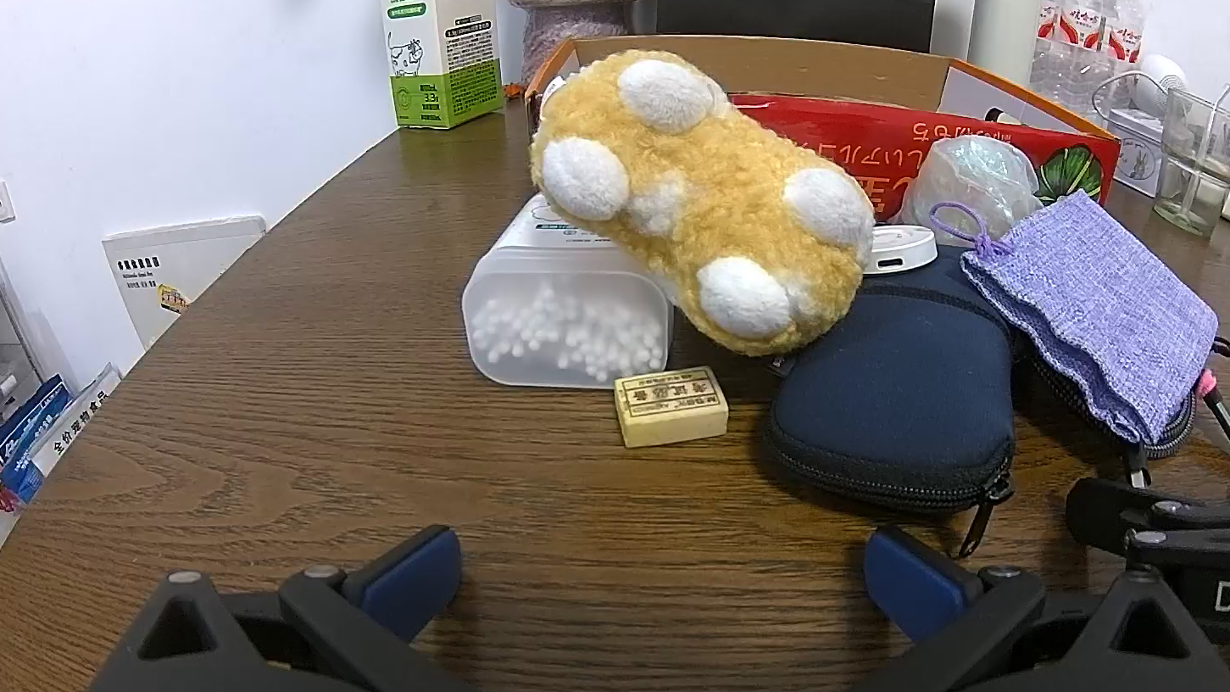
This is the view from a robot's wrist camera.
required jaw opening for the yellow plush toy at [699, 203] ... 5 centimetres.
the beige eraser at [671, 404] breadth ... 2 centimetres.
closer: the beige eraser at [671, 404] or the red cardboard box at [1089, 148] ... The beige eraser.
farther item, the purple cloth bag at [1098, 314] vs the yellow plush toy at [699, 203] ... The purple cloth bag.
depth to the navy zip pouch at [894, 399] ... 16 centimetres.
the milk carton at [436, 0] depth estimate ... 40 centimetres.
